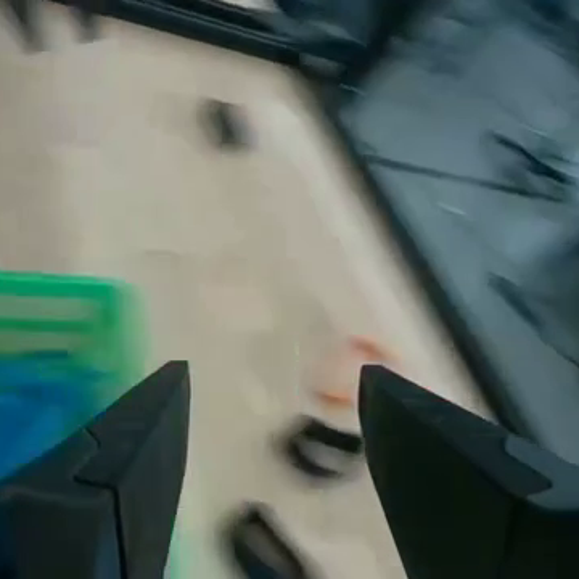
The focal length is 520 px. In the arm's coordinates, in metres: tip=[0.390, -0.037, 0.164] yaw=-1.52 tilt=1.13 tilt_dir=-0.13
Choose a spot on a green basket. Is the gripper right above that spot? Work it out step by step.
Green basket: pixel (2, 312)
Going straight down, the gripper lands at: (107, 572)
Error right in the picture ≈ -0.073 m
Error up in the picture ≈ 0.095 m
Picture right, in the arm's axes = (cos(yaw), sin(yaw)) = (cos(-1.52), sin(-1.52)) = (0.051, -0.999)
Picture up, in the arm's axes = (-sin(yaw), cos(yaw)) = (0.999, 0.051)
Move = error right * picture right + error up * picture up = -0.073 * (0.051, -0.999) + 0.095 * (0.999, 0.051) = (0.091, 0.078) m
New position = tip + move = (0.390, -0.037) + (0.091, 0.078) = (0.481, 0.041) m
Distance to move = sqrt(0.091^2 + 0.078^2) = 0.120 m
Lined up (within 0.02 m)? 0.120 >= 0.02, so no
